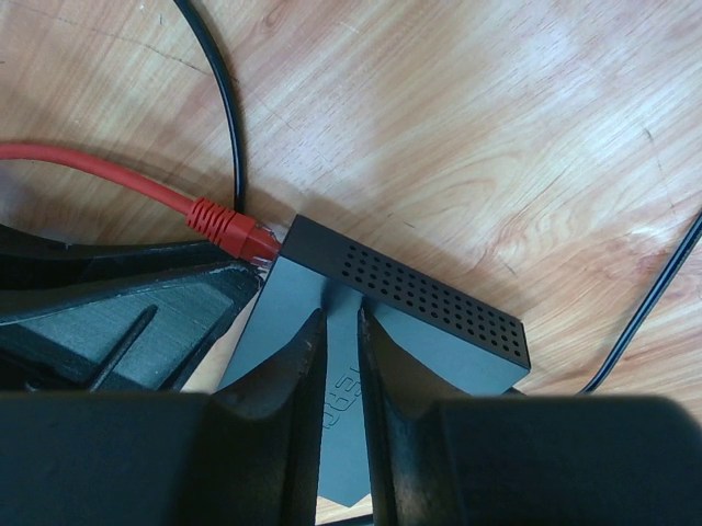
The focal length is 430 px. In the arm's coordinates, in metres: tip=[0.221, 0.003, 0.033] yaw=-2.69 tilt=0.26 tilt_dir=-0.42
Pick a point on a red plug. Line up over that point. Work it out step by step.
Red plug: at (233, 231)
Going straight down, the gripper lands at: (343, 318)
Offset right in the image ~ -0.042 m
Offset up in the image ~ 0.024 m
Image right, in the arm's axes = (cos(yaw), sin(yaw)) = (cos(-2.69), sin(-2.69)) = (-0.900, -0.436)
Image up, in the arm's axes = (-sin(yaw), cos(yaw)) = (0.436, -0.900)
Move = offset right * image right + offset up * image up = -0.042 * (-0.900, -0.436) + 0.024 * (0.436, -0.900) = (0.048, -0.003) m
Goal = tip + move = (0.221, 0.003) + (0.048, -0.003) = (0.269, 0.000) m
Length of the move = sqrt(0.048**2 + (-0.003)**2) = 0.048 m
Lined up before moving (within 0.02 m)? 0.048 >= 0.02, so no
